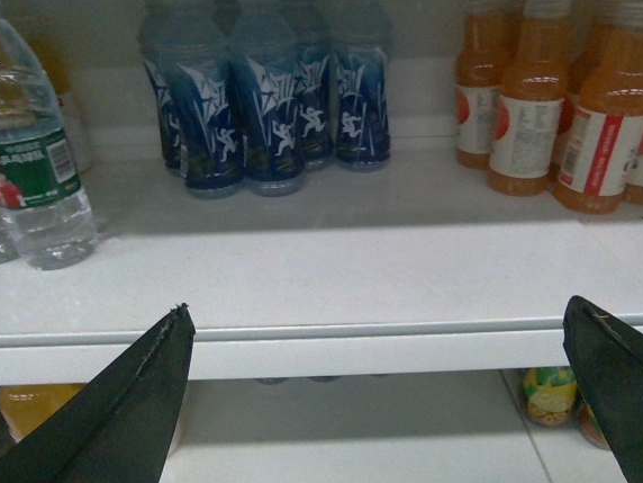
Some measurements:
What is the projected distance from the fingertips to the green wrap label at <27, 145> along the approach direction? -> roughly 246 millimetres
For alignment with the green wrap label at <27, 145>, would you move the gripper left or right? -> left
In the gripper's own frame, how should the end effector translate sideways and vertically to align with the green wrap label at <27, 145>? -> 235 millimetres left, 48 millimetres down
